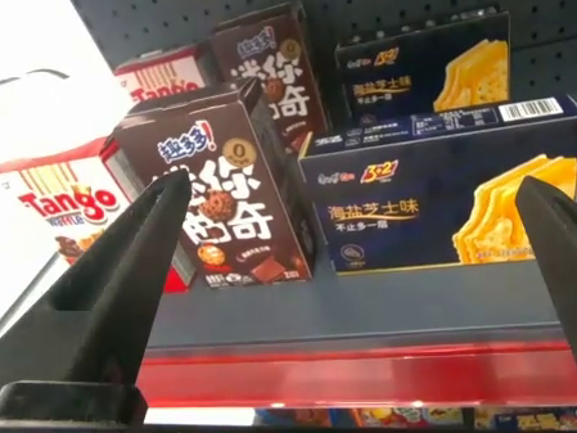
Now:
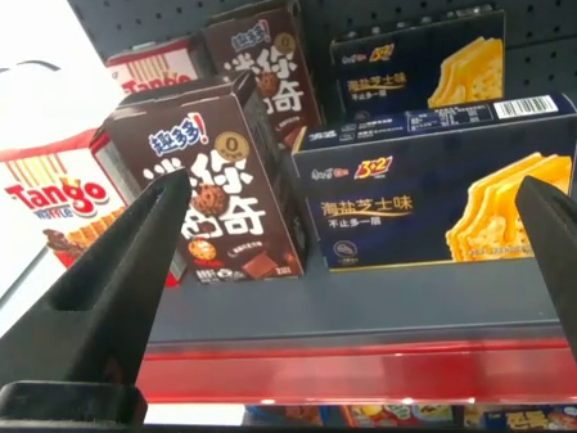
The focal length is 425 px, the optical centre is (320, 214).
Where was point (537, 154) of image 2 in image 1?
[543, 156]
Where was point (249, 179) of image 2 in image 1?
[257, 184]
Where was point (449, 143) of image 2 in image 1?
[454, 146]
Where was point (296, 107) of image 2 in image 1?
[302, 112]
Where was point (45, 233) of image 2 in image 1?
[57, 240]
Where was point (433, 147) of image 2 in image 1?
[438, 150]
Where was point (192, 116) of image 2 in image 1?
[199, 123]
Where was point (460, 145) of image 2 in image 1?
[466, 148]
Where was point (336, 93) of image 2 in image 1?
[341, 97]
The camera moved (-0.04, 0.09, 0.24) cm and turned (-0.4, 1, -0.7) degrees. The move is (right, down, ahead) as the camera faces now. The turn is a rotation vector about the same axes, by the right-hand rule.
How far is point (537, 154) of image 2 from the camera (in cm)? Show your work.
Same point in image 1: (543, 156)
Lens distortion: small
With the camera's turn undone = (543, 156) rotated by (0.4, -1, 0.7) degrees = (535, 156)
Parallax in x = 535 - 537 = -2 px, too small to triangulate
Depth by eye ≈ 23.2 cm
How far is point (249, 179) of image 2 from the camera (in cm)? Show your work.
Same point in image 1: (257, 184)
Lens distortion: small
With the camera's turn undone = (257, 184) rotated by (0.4, -1, 0.7) degrees = (250, 180)
Parallax in x = 250 - 249 = 1 px, too small to triangulate
Depth by eye ≈ 26.1 cm
